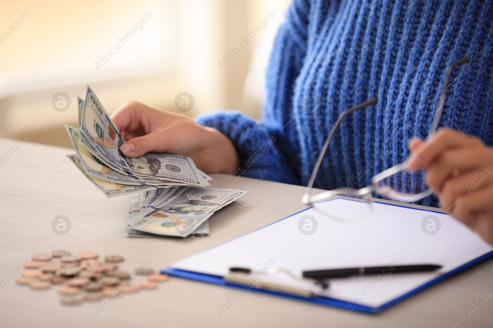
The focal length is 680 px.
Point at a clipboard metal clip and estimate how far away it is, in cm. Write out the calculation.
Location: (271, 286)
Endpoints: (225, 275), (326, 288)
Size in pixels = sqrt((326 - 225)^2 + (288 - 275)^2) = 102 px
Actual size: about 8.4 cm
Depth = focal length * actual size / size in pixels = 680 * 8.4 / 102 = 56.0 cm
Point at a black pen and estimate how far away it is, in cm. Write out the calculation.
Location: (368, 271)
Endpoints: (303, 275), (441, 266)
Size in pixels = sqrt((441 - 303)^2 + (275 - 266)^2) = 138 px
Actual size: about 11.6 cm
Depth = focal length * actual size / size in pixels = 680 * 11.6 / 138 = 57.2 cm
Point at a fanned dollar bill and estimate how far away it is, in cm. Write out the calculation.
Location: (117, 165)
Endpoints: (65, 126), (210, 185)
Size in pixels = sqrt((210 - 65)^2 + (185 - 126)^2) = 157 px
Actual size: about 17.3 cm
Depth = focal length * actual size / size in pixels = 680 * 17.3 / 157 = 74.9 cm
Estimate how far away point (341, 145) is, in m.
0.900
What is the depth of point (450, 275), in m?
0.573
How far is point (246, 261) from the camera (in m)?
0.593
